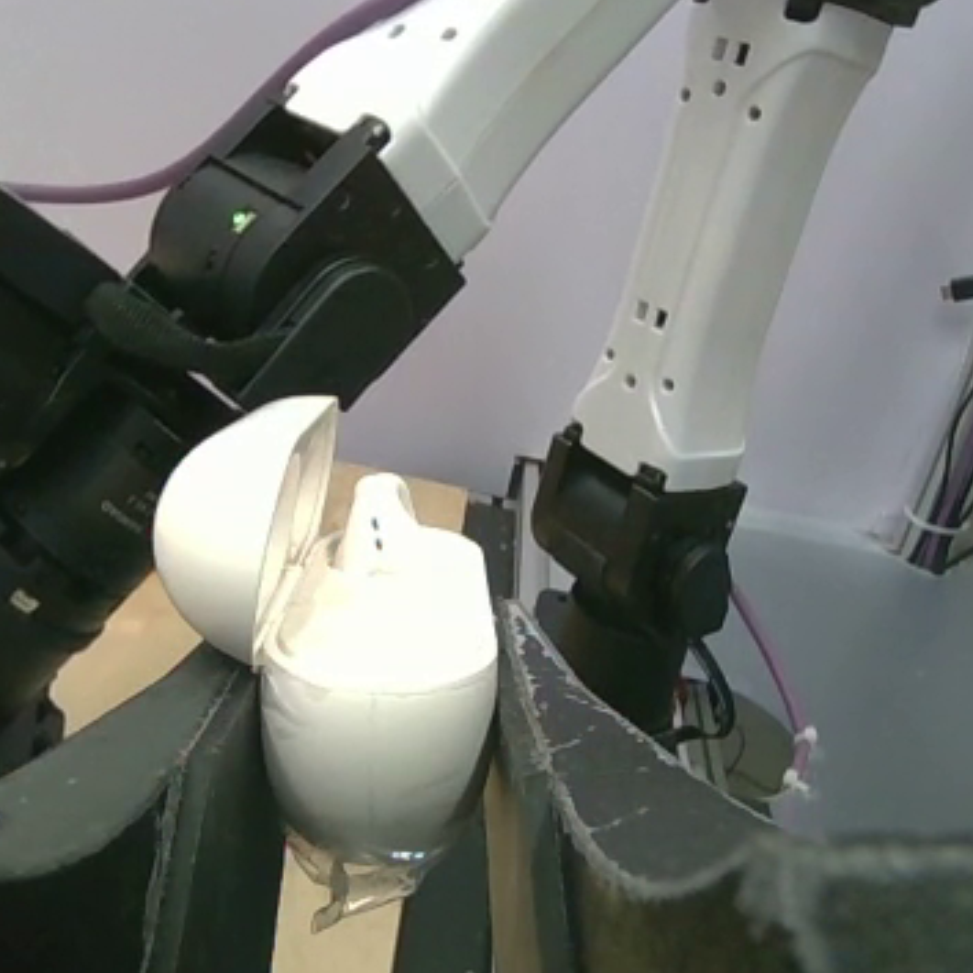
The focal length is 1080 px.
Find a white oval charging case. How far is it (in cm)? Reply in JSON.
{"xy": [361, 622], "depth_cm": 11.0}
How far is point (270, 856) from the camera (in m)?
0.122
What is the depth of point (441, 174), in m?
0.302
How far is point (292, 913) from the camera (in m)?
0.403
